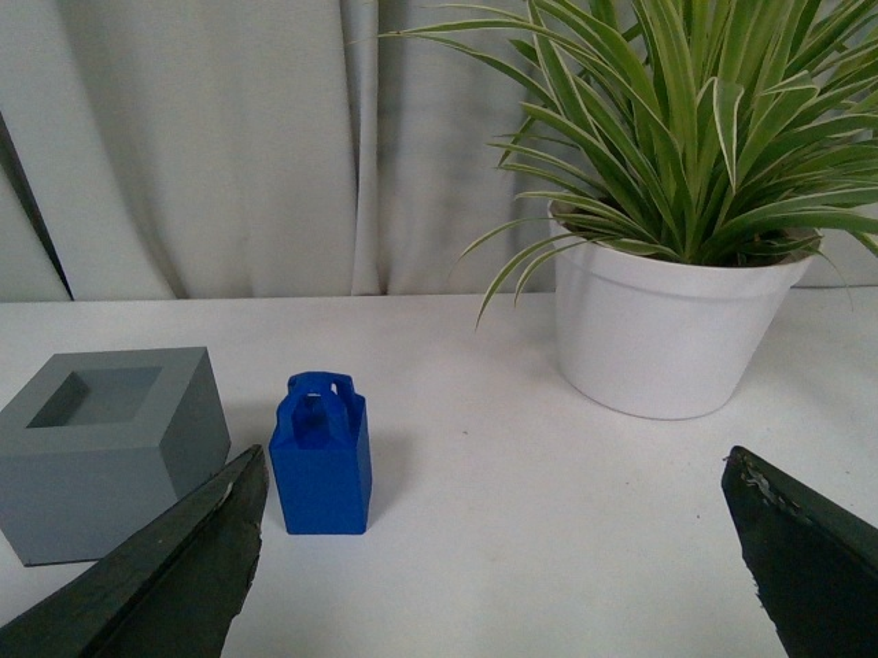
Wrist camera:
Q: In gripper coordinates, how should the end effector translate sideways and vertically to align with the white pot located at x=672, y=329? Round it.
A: The alignment correction needed for the white pot located at x=672, y=329 in the gripper's own frame is 15 centimetres to the right and 11 centimetres down.
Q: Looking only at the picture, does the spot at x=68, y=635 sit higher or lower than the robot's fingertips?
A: The spot at x=68, y=635 is lower in the picture.
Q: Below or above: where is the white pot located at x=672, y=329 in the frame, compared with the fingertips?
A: The white pot located at x=672, y=329 appears above the fingertips in the frame.
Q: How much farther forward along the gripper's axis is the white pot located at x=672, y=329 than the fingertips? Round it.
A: The white pot located at x=672, y=329: 24 centimetres.
